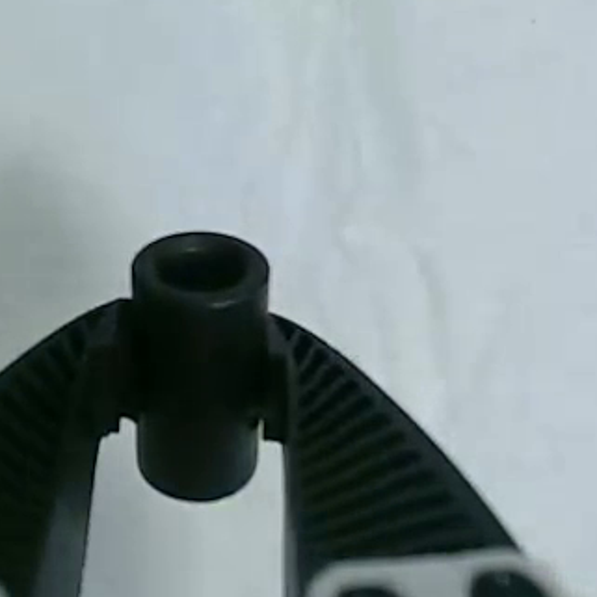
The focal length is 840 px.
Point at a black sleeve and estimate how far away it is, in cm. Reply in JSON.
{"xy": [199, 307], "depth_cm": 12.0}
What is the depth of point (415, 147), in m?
0.180
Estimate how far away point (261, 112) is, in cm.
18.0
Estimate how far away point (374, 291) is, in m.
0.178
